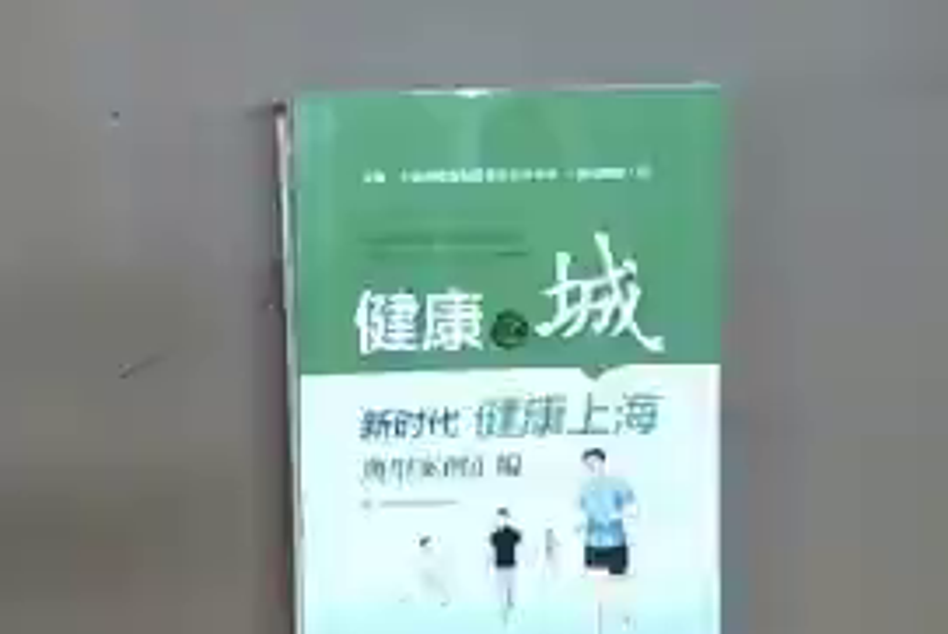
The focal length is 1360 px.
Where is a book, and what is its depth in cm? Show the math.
Location: (498, 250)
Endpoints: (290, 385), (717, 380)
Apparent size = √((717 - 290)² + (385 - 380)²) = 427 px
True size ≈ 17.4 cm
Depth = focal length · true size / apparent size = 1360 · 17.4 / 427 = 55.4 cm
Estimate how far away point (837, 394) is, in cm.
59.8
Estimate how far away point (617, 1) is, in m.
0.582
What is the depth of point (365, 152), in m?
0.541
